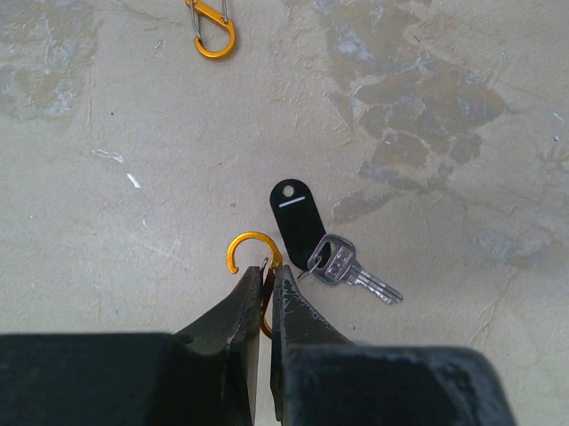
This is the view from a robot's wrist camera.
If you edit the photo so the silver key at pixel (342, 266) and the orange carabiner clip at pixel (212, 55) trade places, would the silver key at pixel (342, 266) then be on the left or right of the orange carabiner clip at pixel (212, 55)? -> Left
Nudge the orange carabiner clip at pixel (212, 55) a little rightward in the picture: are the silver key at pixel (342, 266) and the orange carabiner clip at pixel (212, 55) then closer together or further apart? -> Closer together
